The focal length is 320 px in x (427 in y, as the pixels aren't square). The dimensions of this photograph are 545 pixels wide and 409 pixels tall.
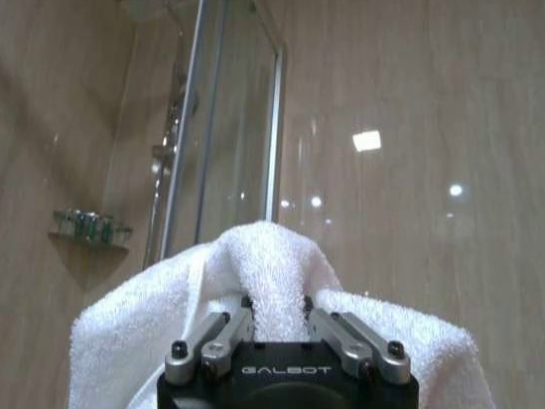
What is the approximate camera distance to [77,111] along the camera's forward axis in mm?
1435

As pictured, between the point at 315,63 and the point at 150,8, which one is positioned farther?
the point at 150,8

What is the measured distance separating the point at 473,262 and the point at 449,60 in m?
0.52

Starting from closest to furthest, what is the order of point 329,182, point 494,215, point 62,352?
point 494,215 → point 329,182 → point 62,352

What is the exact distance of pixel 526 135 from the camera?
0.96 m

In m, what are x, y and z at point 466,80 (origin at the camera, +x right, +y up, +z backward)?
(0.627, 0.302, -1.064)

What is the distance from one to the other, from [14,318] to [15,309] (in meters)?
0.03

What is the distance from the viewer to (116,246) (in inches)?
55.50

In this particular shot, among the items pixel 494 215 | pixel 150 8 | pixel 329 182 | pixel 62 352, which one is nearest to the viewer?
pixel 494 215

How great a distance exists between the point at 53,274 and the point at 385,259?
1318 millimetres

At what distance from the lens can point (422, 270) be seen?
0.98 m

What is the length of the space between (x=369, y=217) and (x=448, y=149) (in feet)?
0.95

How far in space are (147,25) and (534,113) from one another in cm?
173.5

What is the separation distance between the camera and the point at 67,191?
1.38 metres

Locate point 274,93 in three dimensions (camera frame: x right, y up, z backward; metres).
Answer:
(0.005, 0.339, -1.301)

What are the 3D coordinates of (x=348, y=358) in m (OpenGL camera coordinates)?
(0.030, -0.046, -0.130)

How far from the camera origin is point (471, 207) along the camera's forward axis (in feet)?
3.20

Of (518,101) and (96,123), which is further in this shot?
(96,123)

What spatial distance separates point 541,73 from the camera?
99.0 centimetres

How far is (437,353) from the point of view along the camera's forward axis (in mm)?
181

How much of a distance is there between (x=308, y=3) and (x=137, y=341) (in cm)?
139.3

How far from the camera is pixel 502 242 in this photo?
926 millimetres

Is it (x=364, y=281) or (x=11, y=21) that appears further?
(x=11, y=21)
